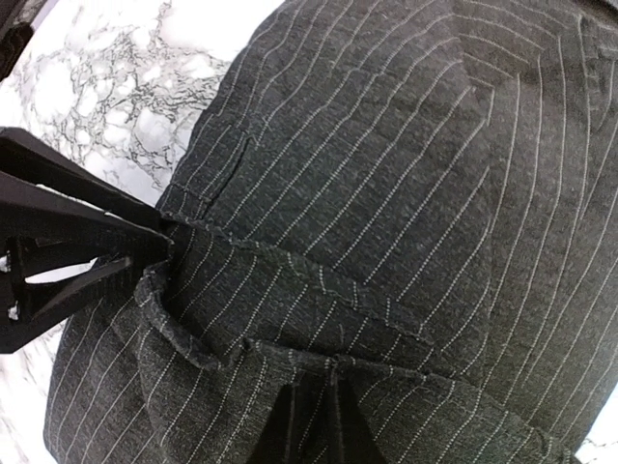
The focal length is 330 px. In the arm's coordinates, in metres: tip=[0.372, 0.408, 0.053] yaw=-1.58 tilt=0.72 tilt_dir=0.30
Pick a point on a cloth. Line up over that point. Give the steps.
Cloth: at (389, 198)
Going straight down, the gripper lands at: (310, 392)
Offset right in the image ≈ 0.027 m
Offset up in the image ≈ 0.064 m
Image right, in the arm's axes = (cos(yaw), sin(yaw)) = (cos(-1.58), sin(-1.58)) = (-0.009, -1.000)
Image up, in the arm's axes = (-sin(yaw), cos(yaw)) = (1.000, -0.009)
Move = offset right × image right + offset up × image up = 0.027 × (-0.009, -1.000) + 0.064 × (1.000, -0.009) = (0.064, -0.028) m
Target = tip + move = (0.372, 0.408) + (0.064, -0.028) = (0.436, 0.380) m
Length of the move = √(0.064² + (-0.028)²) = 0.070 m
Lined up before moving (within 0.02 m)? 0.070 ≥ 0.02, so no
